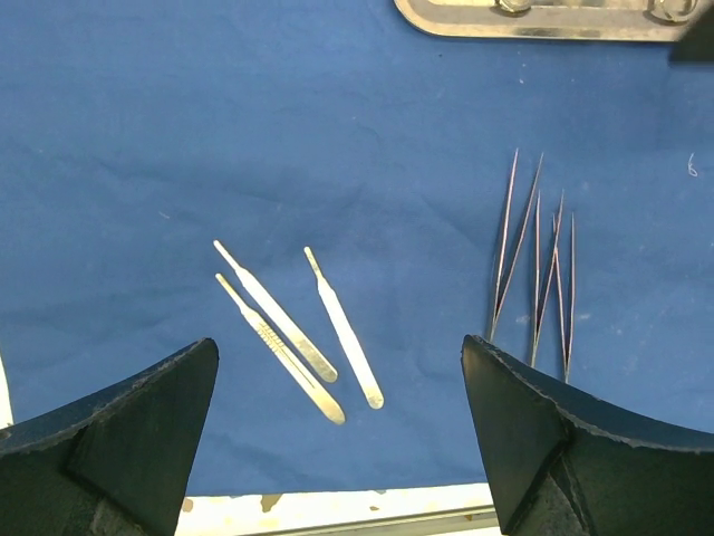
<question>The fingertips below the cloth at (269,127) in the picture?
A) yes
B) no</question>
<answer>A</answer>
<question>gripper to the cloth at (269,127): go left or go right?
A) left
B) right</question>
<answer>A</answer>
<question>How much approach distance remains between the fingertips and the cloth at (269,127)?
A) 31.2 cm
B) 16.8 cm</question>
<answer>B</answer>
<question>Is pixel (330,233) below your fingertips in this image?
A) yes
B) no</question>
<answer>B</answer>
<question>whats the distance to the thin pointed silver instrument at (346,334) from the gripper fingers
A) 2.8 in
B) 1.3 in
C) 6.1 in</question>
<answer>C</answer>
